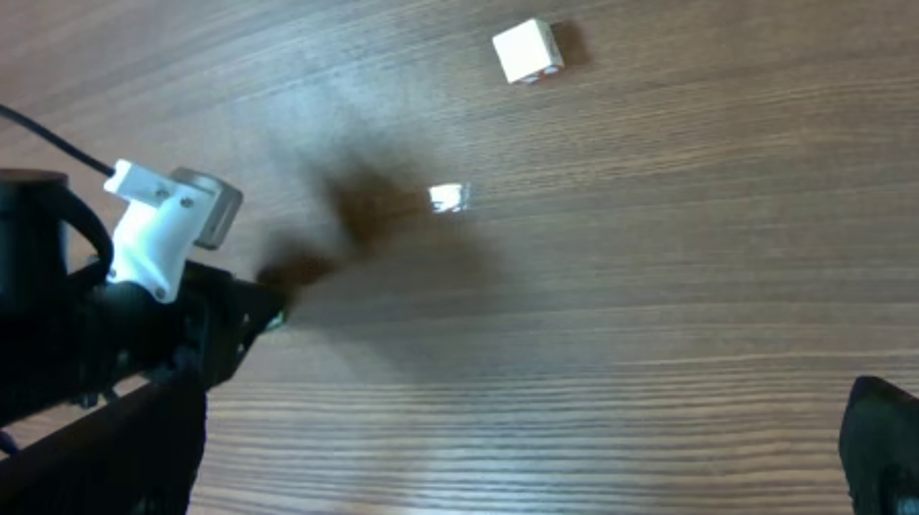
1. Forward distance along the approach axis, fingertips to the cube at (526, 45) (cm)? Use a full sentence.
The cube at (526, 45) lies ahead of the gripper tips, along the gripper axis, by 32.6 centimetres.
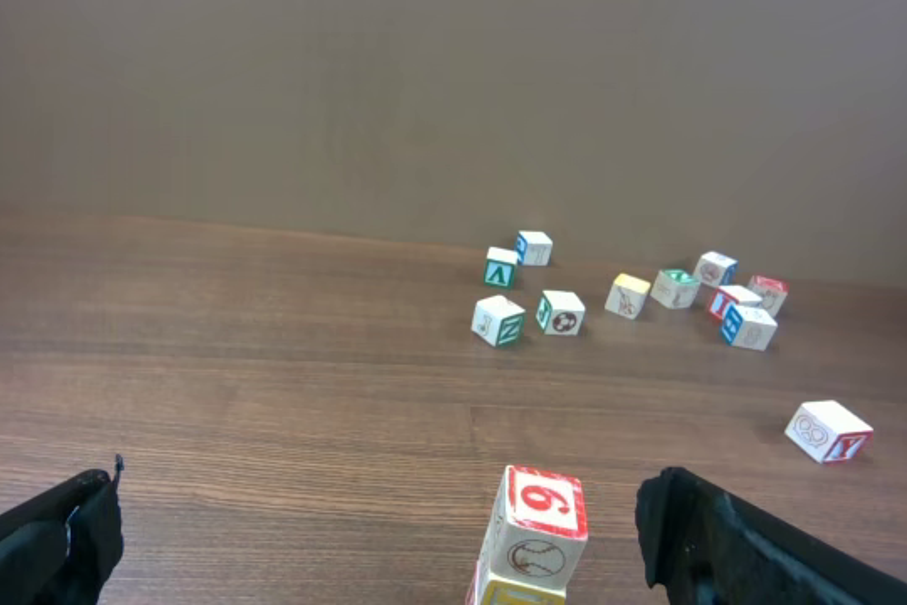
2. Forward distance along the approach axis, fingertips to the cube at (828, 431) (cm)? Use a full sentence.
The cube at (828, 431) lies ahead of the gripper tips, along the gripper axis, by 22.3 centimetres.
